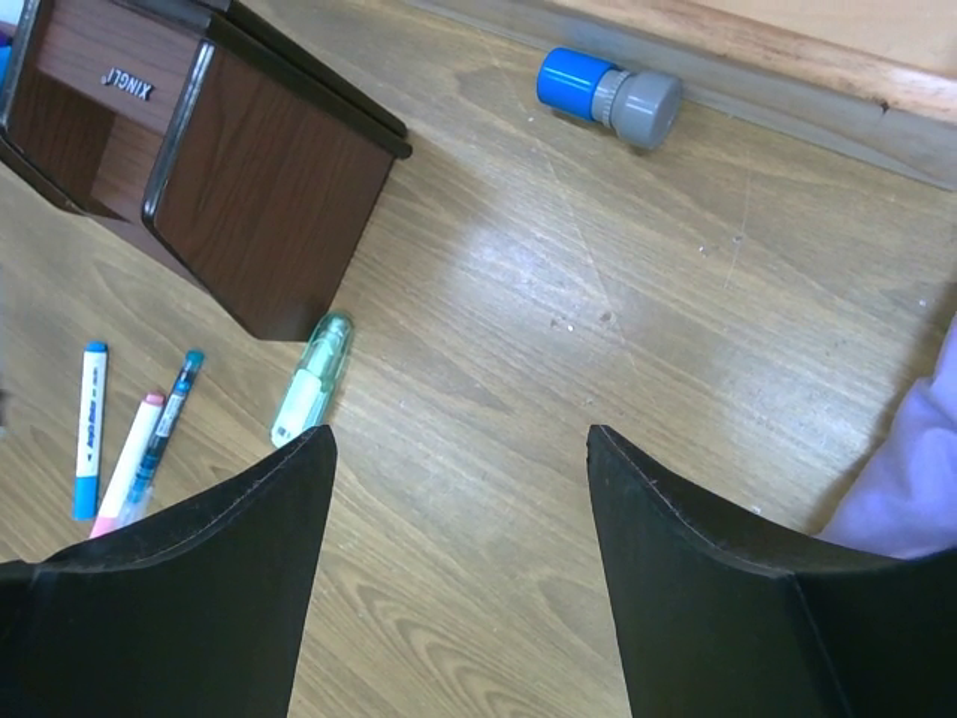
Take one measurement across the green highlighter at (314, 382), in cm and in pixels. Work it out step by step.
Real span ≈ 2.4 cm
Edge pixels: (295, 374), (333, 390)
Apparent span = √((333 - 295)² + (390 - 374)²) = 41 px
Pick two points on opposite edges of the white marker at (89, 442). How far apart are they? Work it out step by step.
Real span ≈ 12.5 cm
Edge pixels: (84, 520), (96, 341)
Apparent span = √((96 - 84)² + (520 - 341)²) = 179 px
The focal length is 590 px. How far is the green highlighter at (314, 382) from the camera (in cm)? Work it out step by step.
Distance from the camera = focal length × real span / apparent span = 590 × 2.4 / 41 = 34.5 cm
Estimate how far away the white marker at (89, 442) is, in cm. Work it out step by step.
Distance from the camera = focal length × real span / apparent span = 590 × 12.5 / 179 = 41.2 cm
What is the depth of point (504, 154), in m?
0.316
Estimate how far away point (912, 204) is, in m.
0.251
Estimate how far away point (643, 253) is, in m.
0.290
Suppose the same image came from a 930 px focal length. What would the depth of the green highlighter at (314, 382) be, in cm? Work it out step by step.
Distance from the camera = focal length × real span / apparent span = 930 × 2.4 / 41 = 54.4 cm
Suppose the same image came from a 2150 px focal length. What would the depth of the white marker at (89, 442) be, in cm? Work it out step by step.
Distance from the camera = focal length × real span / apparent span = 2150 × 12.5 / 179 = 150.1 cm
